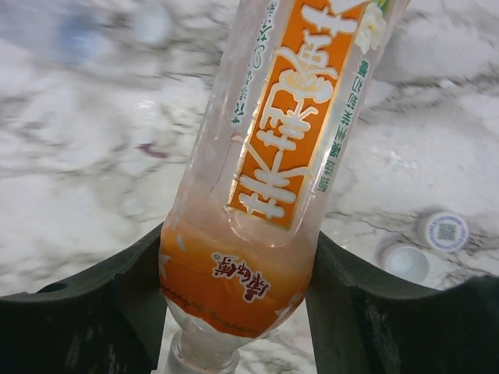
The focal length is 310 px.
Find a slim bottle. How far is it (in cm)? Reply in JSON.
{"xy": [239, 233], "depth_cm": 9.5}
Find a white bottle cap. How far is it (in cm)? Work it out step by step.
Pixel: (444, 231)
Edge pixels: (443, 211), (443, 251)
Span in the image = 251 - 211 = 40 px
Real span ≈ 2.9 cm
Depth = focal length * real span / span in the image = 310 * 2.9 / 40 = 22.5 cm
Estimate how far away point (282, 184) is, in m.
0.094
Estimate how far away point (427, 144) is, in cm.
22.4
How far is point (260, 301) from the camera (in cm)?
9.5
